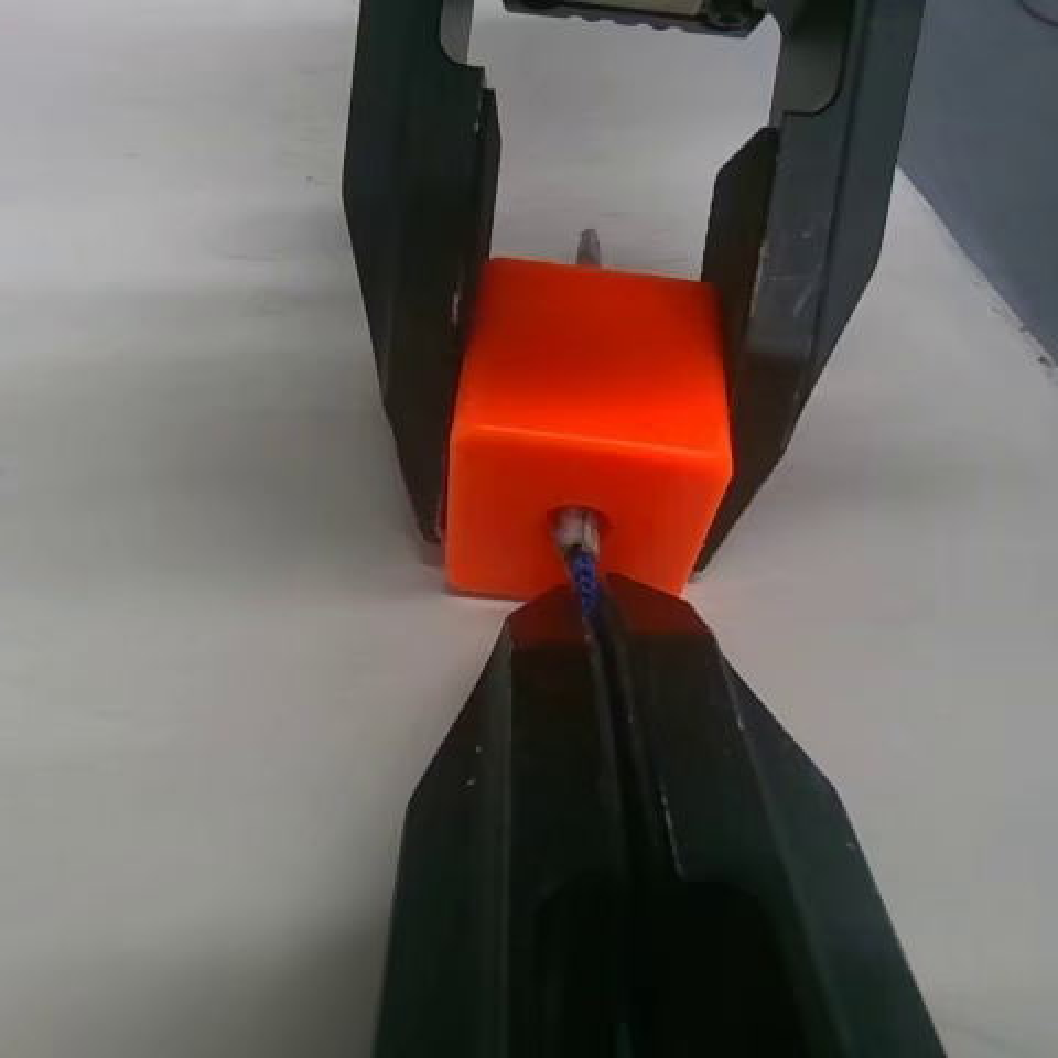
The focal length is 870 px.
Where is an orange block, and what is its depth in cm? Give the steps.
Position in the image: (591, 395)
Edges: (455, 422), (729, 450)
Apparent span = sqrt((729 - 455)^2 + (450 - 422)^2) = 275 px
True span: about 2.8 cm
Depth = focal length * true span / apparent span = 870 * 2.8 / 275 = 8.9 cm
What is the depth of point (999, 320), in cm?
14.6
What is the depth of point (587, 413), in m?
0.087
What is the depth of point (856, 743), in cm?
9.6
